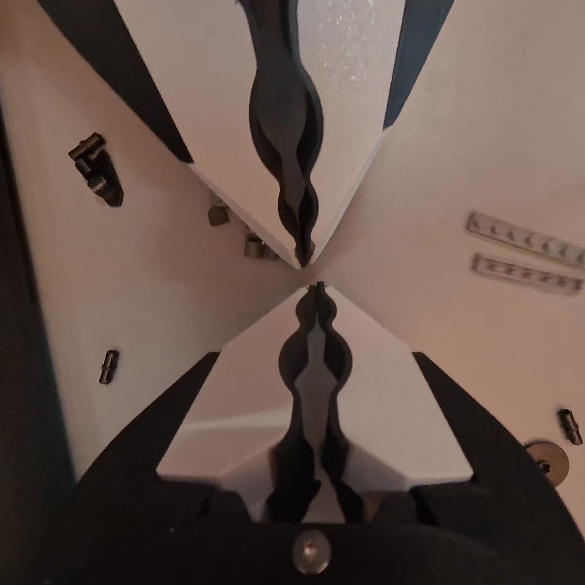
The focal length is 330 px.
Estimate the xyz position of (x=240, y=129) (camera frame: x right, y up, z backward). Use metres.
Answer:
(-0.013, 0.043, -0.094)

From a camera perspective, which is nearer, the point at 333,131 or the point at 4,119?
the point at 333,131

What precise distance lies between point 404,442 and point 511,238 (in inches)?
4.82

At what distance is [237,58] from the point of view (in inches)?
3.24

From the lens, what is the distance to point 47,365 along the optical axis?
6.52 inches

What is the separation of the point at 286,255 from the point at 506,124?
0.11 metres

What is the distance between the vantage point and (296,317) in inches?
4.39

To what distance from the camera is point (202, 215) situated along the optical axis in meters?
0.16

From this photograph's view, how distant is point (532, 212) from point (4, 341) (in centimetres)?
24.1

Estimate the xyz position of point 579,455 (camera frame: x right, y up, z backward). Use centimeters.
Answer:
(13.6, -7.7, -14.1)

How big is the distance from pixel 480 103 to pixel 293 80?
0.08 m

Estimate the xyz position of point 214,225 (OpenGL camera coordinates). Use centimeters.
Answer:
(-3.5, 2.9, -15.7)

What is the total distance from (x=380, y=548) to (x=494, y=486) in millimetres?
27

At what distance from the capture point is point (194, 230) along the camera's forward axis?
161 mm

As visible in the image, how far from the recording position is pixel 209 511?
0.06 metres

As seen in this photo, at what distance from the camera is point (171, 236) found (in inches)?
6.36

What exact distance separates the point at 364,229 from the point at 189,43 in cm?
9.5

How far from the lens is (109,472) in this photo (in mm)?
64

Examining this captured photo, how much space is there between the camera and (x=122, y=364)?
0.16 meters
